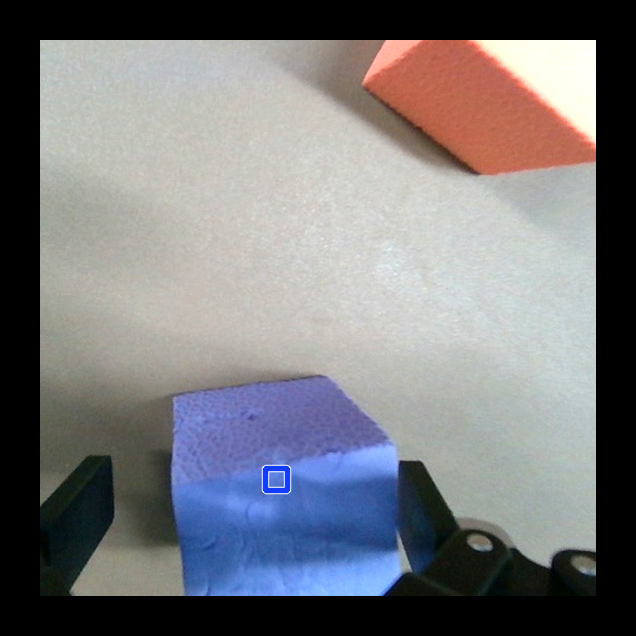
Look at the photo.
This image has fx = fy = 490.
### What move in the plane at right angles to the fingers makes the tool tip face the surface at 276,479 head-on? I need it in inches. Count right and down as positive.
(+0.3, -0.9)

